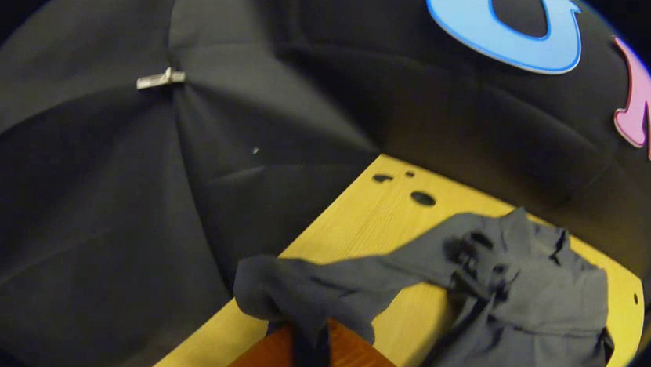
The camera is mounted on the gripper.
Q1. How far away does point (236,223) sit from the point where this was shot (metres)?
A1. 0.64 m

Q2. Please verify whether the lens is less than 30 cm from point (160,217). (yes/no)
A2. no

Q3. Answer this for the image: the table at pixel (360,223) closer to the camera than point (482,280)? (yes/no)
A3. no

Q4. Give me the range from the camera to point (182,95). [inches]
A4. 17 in

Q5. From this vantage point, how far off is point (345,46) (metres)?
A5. 0.45 m

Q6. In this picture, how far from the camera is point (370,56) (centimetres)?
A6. 44 cm

